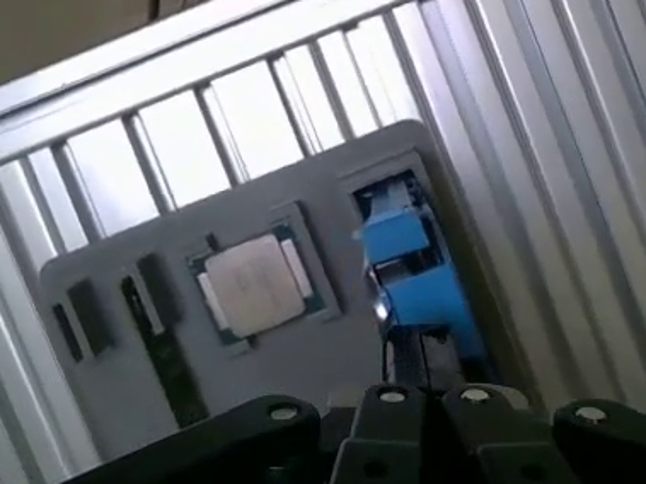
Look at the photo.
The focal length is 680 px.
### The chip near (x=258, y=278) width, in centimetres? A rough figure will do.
5 cm

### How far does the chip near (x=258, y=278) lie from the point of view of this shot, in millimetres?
316 mm

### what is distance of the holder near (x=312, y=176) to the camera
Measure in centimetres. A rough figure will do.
33 cm

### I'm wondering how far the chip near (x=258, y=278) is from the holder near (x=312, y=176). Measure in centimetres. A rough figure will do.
5 cm

